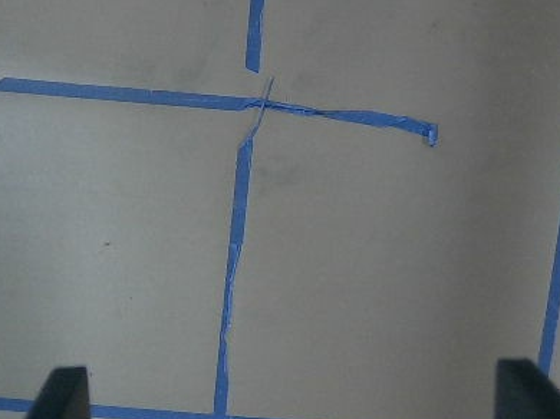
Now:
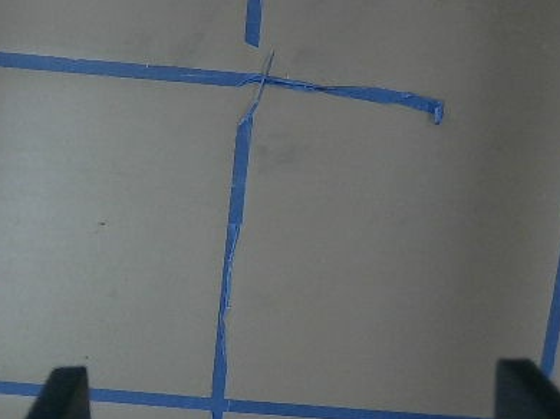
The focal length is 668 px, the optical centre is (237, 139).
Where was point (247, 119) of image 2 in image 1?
[248, 142]
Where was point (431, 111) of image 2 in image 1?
[425, 134]
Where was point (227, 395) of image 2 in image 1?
[229, 411]
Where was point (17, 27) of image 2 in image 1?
[26, 55]
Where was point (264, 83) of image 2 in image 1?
[265, 108]
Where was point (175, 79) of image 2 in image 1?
[179, 104]
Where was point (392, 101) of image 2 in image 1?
[388, 124]
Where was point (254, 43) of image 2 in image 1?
[255, 69]
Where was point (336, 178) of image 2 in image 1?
[334, 199]
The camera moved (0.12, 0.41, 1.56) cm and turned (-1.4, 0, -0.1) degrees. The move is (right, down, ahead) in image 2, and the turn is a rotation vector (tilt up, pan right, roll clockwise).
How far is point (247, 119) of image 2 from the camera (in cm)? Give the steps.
In image 1: (248, 142)
Lens distortion: small
Corrected for the turn = (248, 142) rotated by (1.4, 0, 0.1) degrees = (248, 126)
Parallax in y = 126 - 119 = 7 px, too small to triangulate
Depth by eye ≈ 45.6 cm
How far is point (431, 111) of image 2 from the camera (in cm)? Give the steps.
In image 1: (425, 134)
Lens distortion: small
Corrected for the turn = (425, 134) rotated by (1.4, 0, 0.1) degrees = (425, 118)
Parallax in y = 118 - 111 = 7 px, too small to triangulate
Depth by eye ≈ 45.6 cm
